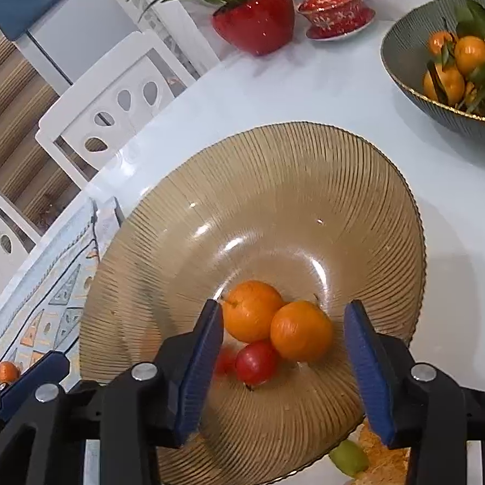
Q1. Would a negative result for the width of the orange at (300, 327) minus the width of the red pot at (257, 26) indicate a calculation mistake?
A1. No

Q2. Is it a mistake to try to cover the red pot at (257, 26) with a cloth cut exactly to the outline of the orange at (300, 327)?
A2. Yes

